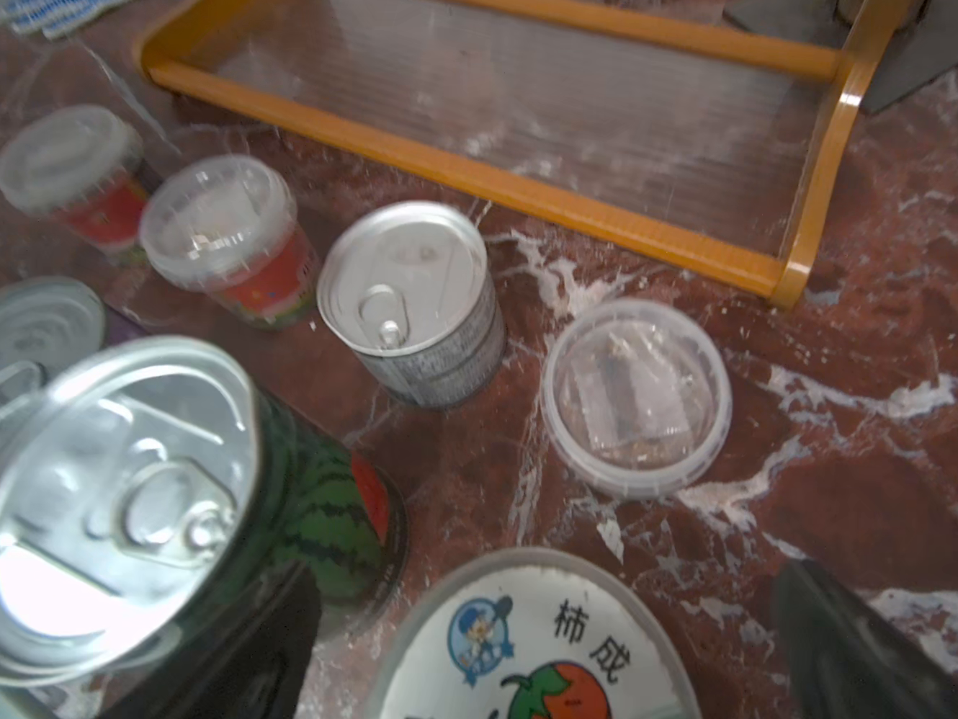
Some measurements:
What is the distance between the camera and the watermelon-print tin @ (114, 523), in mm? about 118 mm
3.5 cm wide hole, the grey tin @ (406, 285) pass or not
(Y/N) N
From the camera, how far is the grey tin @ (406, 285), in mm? about 217 mm
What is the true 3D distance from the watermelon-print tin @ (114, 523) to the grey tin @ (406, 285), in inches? about 4.8 in
